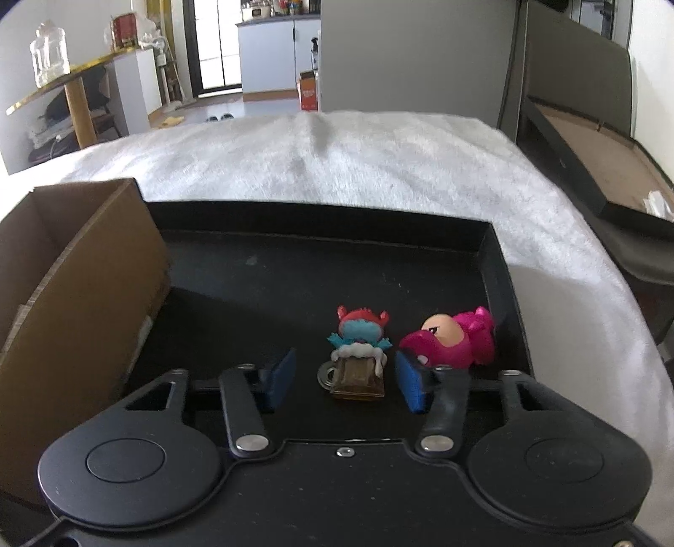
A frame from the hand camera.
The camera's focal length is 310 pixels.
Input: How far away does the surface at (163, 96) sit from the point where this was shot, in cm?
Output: 215.7 centimetres
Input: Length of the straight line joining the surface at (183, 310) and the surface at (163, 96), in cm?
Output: 299.8 centimetres
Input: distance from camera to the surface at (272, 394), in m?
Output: 0.088 metres
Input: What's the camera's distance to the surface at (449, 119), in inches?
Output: 18.6 inches
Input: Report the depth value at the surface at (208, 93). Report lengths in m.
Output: 2.446 metres
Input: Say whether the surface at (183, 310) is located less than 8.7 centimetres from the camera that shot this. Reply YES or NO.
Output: NO
